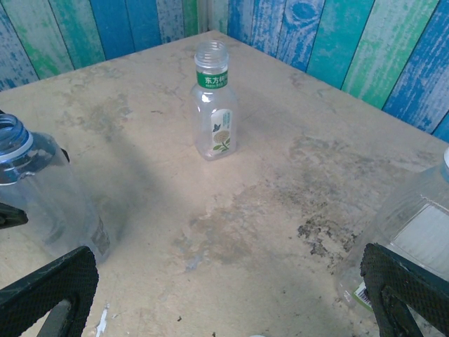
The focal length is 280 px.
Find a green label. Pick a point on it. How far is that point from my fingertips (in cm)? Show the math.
Where the fingertips would meet: pixel (228, 260), depth ≈ 9.6 cm
Green label: pixel (217, 81), depth ≈ 33.5 cm
Ahead = object depth - fingertip depth = 33.5 - 9.6 = 23.9 cm
Right of the fingertips ≈ -1.0 cm
Down from the fingertips ≈ -13.7 cm
Distance = sqrt(ahead^2 + right^2 + down^2) = sqrt(23.9^2 + (-1.0)^2 + (-13.7)^2) = 27.6 cm
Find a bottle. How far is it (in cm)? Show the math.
Location: (214, 119)
Opposite edges: (211, 40), (216, 158)
Size in the image = sqrt((216 - 211)^2 + (158 - 40)^2) = 118 px
Actual size ≈ 16.1 cm
Distance = focal length * actual size / size in the image = 280 * 16.1 / 118 = 38.2 cm
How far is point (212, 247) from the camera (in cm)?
31.8
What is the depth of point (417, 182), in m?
0.187
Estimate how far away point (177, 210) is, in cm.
35.4
